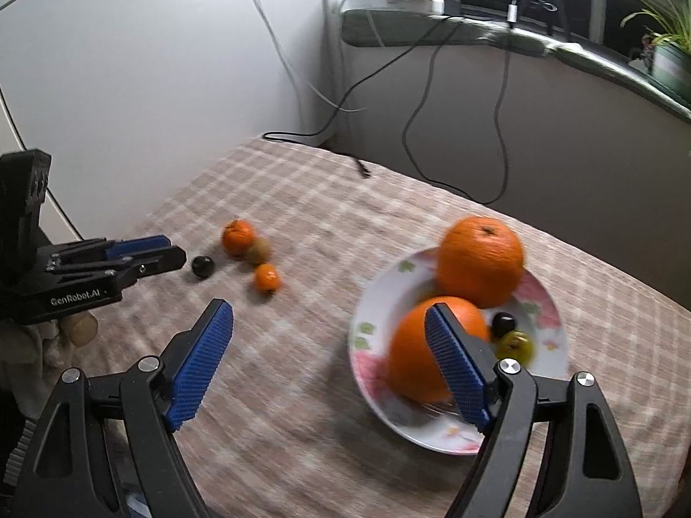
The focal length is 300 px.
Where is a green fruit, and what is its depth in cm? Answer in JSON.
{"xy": [515, 344], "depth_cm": 17.3}
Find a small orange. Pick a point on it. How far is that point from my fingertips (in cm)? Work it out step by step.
Where the fingertips would meet: pixel (328, 308), depth ≈ 12.9 cm
Small orange: pixel (237, 238), depth ≈ 30.0 cm
Ahead = object depth - fingertip depth = 30.0 - 12.9 = 17.1 cm
Right of the fingertips ≈ -9.4 cm
Down from the fingertips ≈ -2.4 cm
Straight-line distance = √(ahead² + right² + down²) = √(17.1² + (-9.4)² + (-2.4)²) = 19.7 cm
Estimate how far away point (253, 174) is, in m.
0.42
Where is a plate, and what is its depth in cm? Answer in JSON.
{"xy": [435, 427], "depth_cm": 15.3}
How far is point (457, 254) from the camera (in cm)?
19.6
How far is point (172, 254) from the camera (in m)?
0.20
